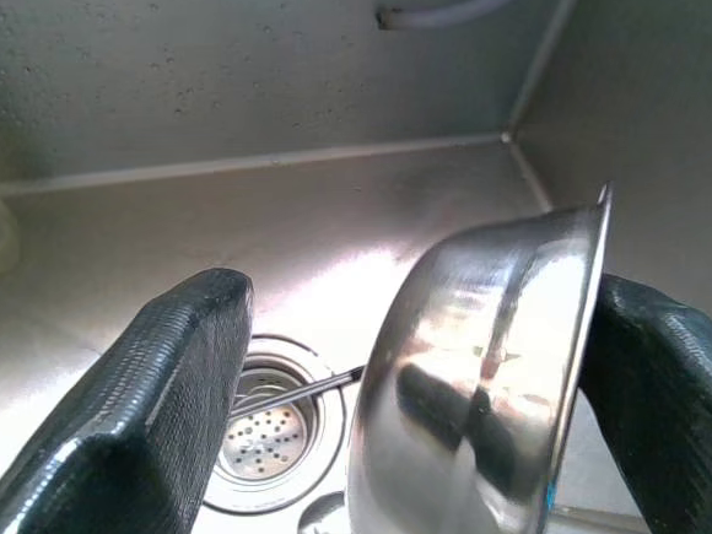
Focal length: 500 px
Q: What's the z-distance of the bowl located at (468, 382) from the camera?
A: That's 75 mm.
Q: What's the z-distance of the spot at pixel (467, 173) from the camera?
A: That's 415 mm.
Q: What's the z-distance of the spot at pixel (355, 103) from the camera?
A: That's 363 mm.
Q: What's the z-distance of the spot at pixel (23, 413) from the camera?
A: That's 292 mm.
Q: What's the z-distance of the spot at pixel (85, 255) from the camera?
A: That's 345 mm.
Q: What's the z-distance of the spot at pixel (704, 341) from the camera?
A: That's 63 mm.
